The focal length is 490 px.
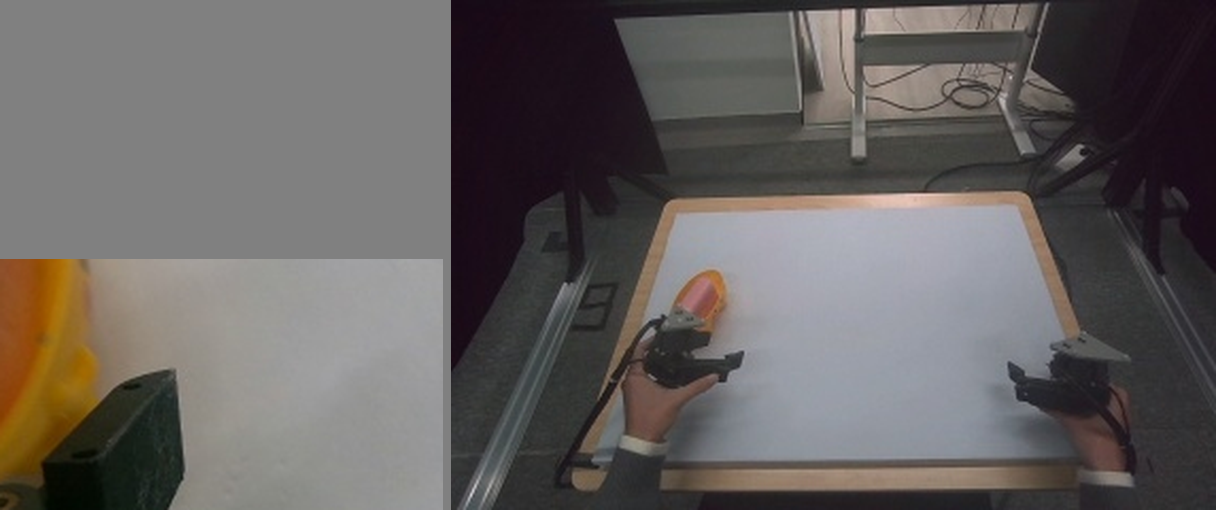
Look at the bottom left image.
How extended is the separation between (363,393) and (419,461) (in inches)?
1.16

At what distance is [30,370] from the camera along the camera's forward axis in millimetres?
115

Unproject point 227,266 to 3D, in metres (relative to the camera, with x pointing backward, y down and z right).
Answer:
(-0.189, -0.044, 0.003)

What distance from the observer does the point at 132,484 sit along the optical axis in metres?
0.09

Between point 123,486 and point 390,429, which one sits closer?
point 123,486

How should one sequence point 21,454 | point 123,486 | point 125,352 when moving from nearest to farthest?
point 123,486, point 21,454, point 125,352

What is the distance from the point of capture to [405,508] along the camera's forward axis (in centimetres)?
14.3

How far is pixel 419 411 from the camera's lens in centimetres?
15.8

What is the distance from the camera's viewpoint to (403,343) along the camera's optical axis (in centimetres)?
17.0

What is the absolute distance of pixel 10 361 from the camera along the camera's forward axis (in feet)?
0.36

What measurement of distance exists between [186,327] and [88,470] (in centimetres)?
10.7

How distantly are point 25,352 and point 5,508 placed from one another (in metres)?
0.05

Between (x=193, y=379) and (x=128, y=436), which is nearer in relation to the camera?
(x=128, y=436)

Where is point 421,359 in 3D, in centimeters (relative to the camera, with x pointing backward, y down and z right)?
(-16.7, -0.9, 7.1)

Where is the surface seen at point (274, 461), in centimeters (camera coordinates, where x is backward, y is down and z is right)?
(-15.2, 2.4, 1.7)

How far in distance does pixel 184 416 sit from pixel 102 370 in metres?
0.03

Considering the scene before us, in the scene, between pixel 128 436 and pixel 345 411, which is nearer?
pixel 128 436

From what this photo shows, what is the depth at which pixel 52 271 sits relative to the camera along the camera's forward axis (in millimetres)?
124

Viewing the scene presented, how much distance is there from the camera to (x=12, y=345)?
11.2 centimetres

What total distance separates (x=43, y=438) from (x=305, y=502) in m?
0.08

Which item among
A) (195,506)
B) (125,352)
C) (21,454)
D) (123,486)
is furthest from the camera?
(125,352)

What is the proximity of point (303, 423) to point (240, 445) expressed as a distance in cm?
2.2

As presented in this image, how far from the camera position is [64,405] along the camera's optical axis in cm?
11.6
